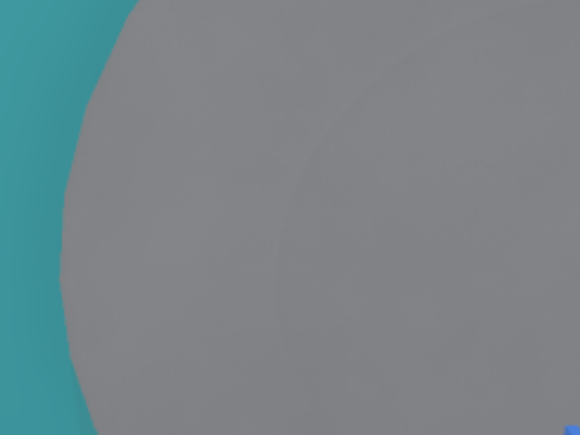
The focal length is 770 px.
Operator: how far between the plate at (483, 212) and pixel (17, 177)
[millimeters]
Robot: 122
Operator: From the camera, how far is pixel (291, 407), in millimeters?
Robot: 220
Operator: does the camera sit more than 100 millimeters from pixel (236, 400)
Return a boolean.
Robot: true
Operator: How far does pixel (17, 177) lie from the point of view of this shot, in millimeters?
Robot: 200
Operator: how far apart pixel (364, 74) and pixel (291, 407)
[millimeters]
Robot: 96
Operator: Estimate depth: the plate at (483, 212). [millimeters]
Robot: 204
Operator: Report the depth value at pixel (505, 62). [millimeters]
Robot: 191
